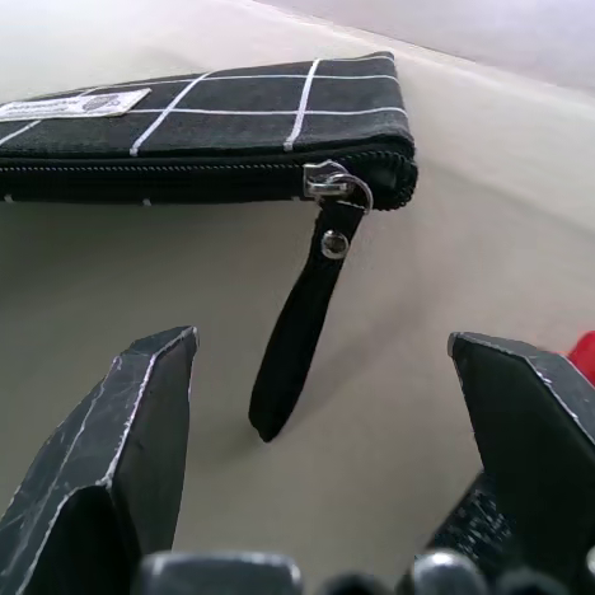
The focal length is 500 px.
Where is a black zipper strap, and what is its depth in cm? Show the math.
Location: (305, 328)
Opposite edges: (260, 436), (342, 203)
Apparent size = sqrt((342 - 260)^2 + (436 - 203)^2) = 247 px
Real size: about 6.4 cm
Depth = focal length * real size / apparent size = 500 * 6.4 / 247 = 13.0 cm
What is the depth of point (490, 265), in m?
0.155
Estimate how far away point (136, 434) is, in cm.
6.3
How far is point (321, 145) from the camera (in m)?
0.118
